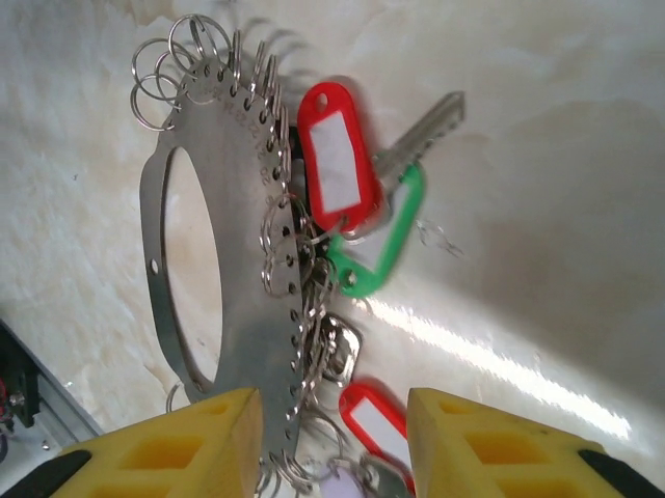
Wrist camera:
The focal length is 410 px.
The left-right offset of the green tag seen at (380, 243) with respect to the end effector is 15mm right.
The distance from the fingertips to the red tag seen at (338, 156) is 75mm.
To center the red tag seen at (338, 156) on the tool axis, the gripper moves 1mm right and 44mm up.
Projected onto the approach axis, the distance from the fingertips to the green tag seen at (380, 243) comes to 50mm.
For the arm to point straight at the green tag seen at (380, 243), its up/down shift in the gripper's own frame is 19mm up.
